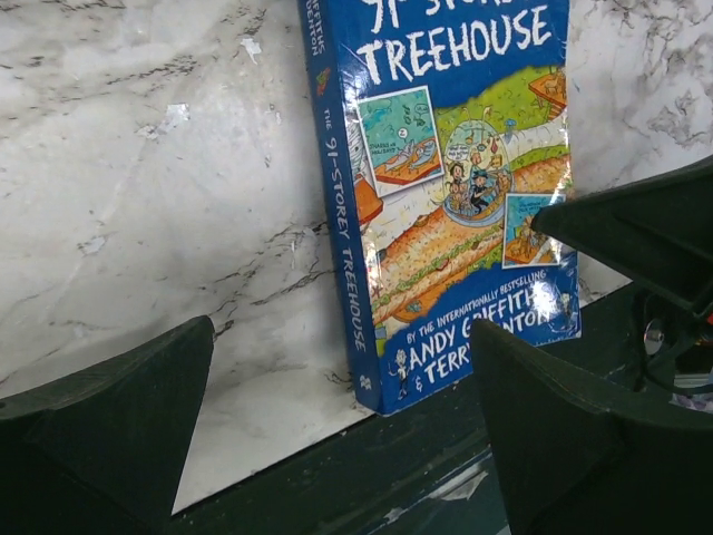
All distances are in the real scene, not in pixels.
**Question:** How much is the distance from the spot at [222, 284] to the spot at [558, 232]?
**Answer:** 6.6 in

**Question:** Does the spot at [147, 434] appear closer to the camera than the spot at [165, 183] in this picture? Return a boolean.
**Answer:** true

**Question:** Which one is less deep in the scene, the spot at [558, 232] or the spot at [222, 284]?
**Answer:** the spot at [222, 284]

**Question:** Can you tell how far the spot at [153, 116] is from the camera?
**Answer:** 6.1 in

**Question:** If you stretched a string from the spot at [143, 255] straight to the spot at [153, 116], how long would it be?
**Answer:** 2.0 in

